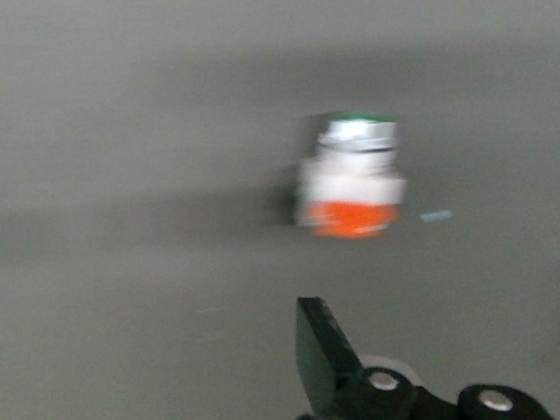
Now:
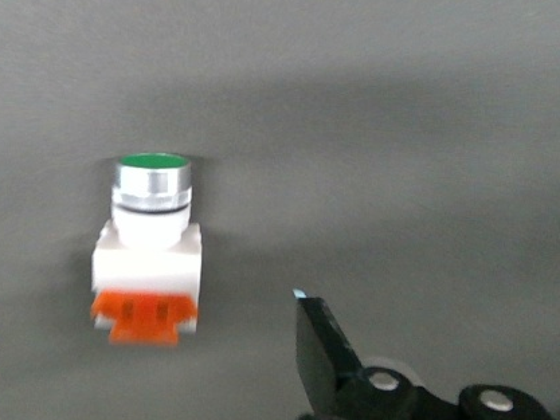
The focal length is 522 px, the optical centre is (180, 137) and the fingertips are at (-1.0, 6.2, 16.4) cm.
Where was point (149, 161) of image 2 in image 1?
[361, 116]
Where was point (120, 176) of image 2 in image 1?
[329, 127]
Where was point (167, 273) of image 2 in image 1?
[373, 190]
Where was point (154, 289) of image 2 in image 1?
[361, 202]
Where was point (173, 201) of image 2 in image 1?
[381, 144]
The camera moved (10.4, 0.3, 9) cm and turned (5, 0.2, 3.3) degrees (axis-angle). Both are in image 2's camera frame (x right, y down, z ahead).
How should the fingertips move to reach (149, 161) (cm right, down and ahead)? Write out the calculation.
Match in image 1: (361, 116)
Lens distortion: small
Without the rotation = (361, 116) rotated by (-5, -0.2, -3.3) degrees = (359, 151)
Shift in x = 359 − 149 = 210 px
Pixels from centre = 359 − 180 = 179 px
Depth = (focal length × move right − pixels from centre × move ahead) / shift = (522 × 10.4 − 179 × 9) / 210 = (5428.8 − 1611) / 210 = 3817.8 / 210 = 18.2 cm
Right of the camera = (x − centre x) × depth / focal length = (149 − 180) × 18.2 / 522 = -1.1 cm
Down from the camera = (y − centre y) × depth / focal length = (161 − 137) × 18.2 / 522 = 0.8 cm
From the fingertips = (right, down, depth) − fingertips = (-1.1, 0.8, 18.2) − (-1.0, 6.2, 16.4) = (-0.1, -5.4, 1.8) cm
Between the fingers? no
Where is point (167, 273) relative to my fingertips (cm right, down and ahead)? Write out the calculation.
Match in image 1: (373, 190)
Lens distortion: small
Without the rotation = (373, 190) rotated by (-5, -0.2, -3.3) degrees = (377, 225)
Shift in x = 377 − 167 = 210 px
Pixels from centre = 377 − 180 = 197 px
Depth = (focal length × move right − pixels from centre × move ahead) / shift = (522 × 10.4 − 197 × 9) / 210 = (5428.8 − 1773) / 210 = 3655.8 / 210 = 17.4 cm
Right of the camera = (x − centre x) × depth / focal length = (167 − 180) × 17.4 / 522 = -0.4 cm
Down from the camera = (y − centre y) × depth / focal length = (273 − 137) × 17.4 / 522 = 4.5 cm
From the fingertips = (right, down, depth) − fingertips = (-0.4, 4.5, 17.4) − (-1.0, 6.2, 16.4) = (0.6, -1.7, 1.0) cm
Between the fingers? maybe
